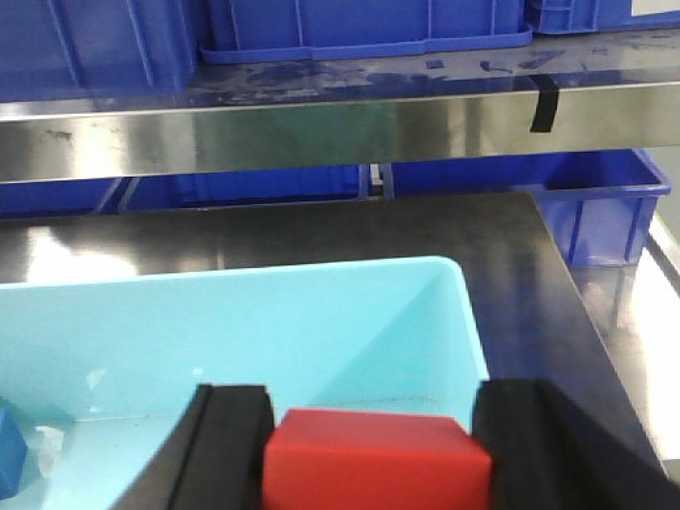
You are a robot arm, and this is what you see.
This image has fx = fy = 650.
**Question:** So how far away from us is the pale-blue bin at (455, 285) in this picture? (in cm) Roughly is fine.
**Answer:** 33

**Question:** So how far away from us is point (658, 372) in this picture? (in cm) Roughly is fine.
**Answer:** 94

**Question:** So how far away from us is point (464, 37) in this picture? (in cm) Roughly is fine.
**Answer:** 69

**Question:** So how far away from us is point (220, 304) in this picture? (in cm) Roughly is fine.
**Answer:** 36

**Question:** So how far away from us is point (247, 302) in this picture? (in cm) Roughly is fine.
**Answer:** 36

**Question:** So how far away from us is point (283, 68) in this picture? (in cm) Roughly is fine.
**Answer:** 67

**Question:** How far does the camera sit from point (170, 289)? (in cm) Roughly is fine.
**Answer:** 36

